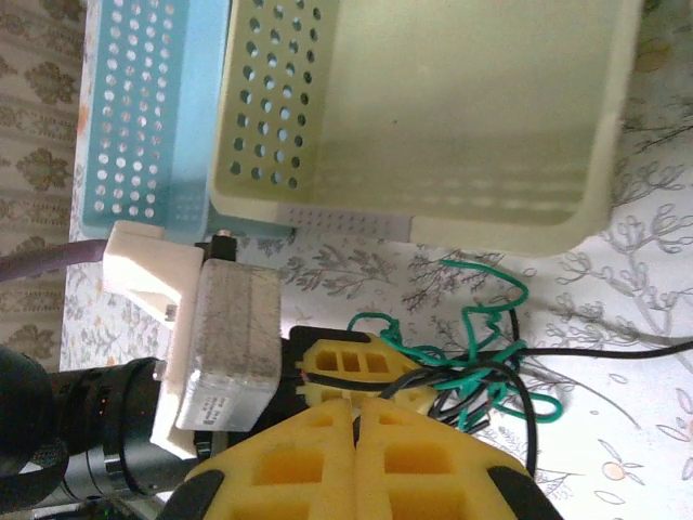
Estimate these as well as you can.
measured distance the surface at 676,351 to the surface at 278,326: 6.6 inches
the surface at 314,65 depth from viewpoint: 11.7 inches
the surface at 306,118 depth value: 11.7 inches
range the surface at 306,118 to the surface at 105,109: 8.9 inches
